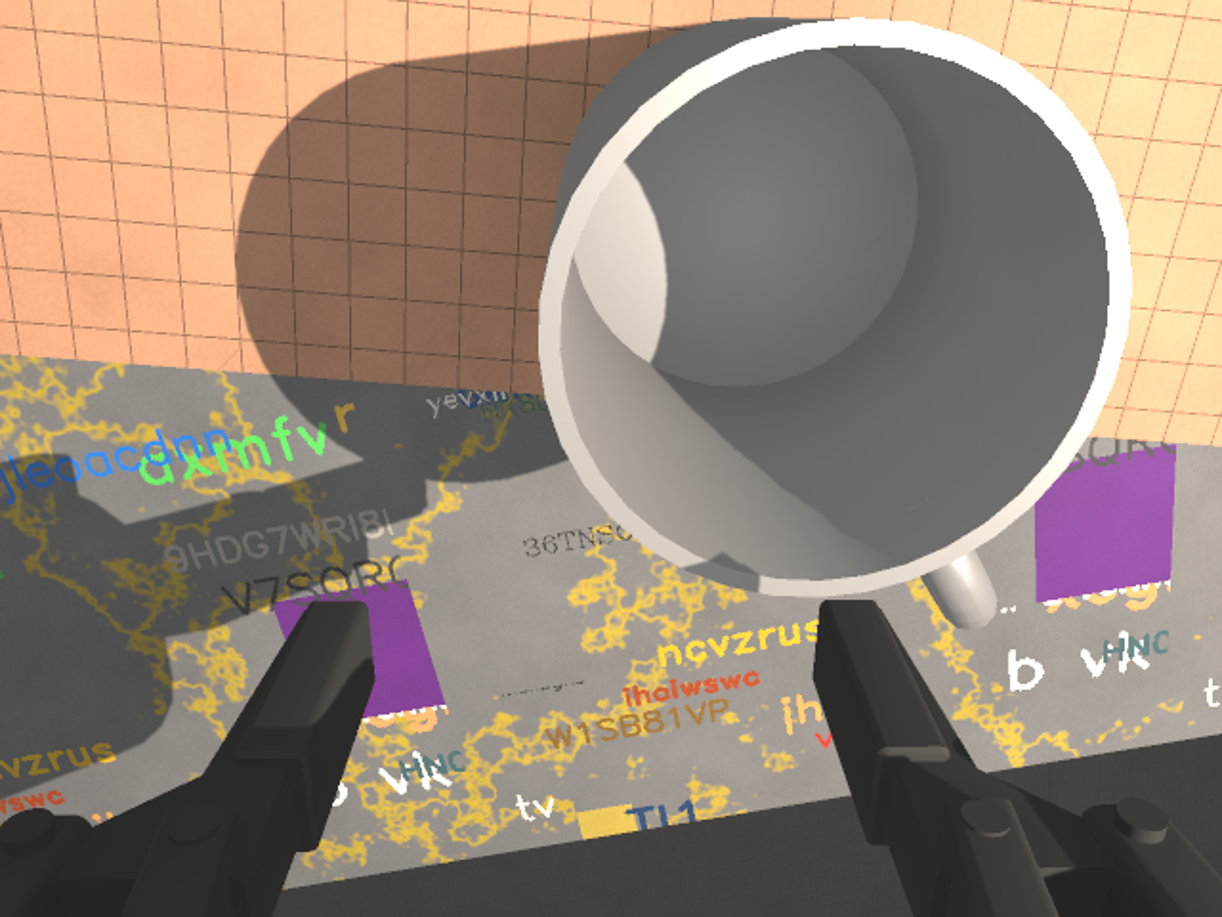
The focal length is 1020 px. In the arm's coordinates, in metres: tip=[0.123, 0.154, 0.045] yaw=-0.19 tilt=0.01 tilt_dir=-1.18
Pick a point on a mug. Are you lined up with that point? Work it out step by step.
Mug: pixel (829, 304)
Where the gripper would land: (592, 375)
Offset right in the image ≈ 0.054 m
Offset up in the image ≈ 0.019 m
Image right, in the arm's axes = (cos(yaw), sin(yaw)) = (cos(-0.19), sin(-0.19)) = (0.982, -0.189)
Image up, in the arm's axes = (-sin(yaw), cos(yaw)) = (0.189, 0.982)
Move = offset right · image right + offset up · image up = 0.054 · (0.982, -0.189) + 0.019 · (0.189, 0.982) = (0.057, 0.008) m
New position = tip + move = (0.123, 0.154) + (0.057, 0.008) = (0.180, 0.162) m
Length of the move = √(0.057² + 0.008²) = 0.058 m
Lined up (within 0.02 m)? 0.058 ≥ 0.02, so no
